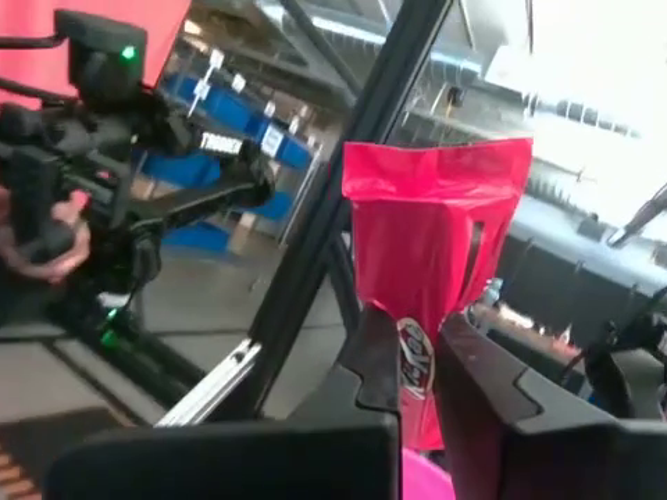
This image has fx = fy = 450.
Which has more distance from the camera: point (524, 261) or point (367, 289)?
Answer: Farther: point (524, 261)
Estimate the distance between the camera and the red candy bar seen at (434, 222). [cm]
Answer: The red candy bar seen at (434, 222) sits about 9.3 centimetres away.
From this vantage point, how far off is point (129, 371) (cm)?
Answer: Close to 49.9 centimetres.
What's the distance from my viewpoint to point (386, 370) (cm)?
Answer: Maybe 7.4 centimetres.
